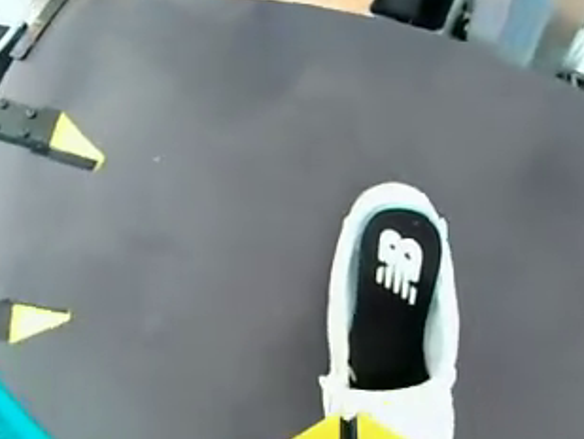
The z-distance from the camera to the shoe located at [394, 296] is 28 centimetres.
Judging by eye, the point at [276, 218] is 40 centimetres from the camera.
In this image, the depth of the point at [210, 368] is roughly 38 centimetres.
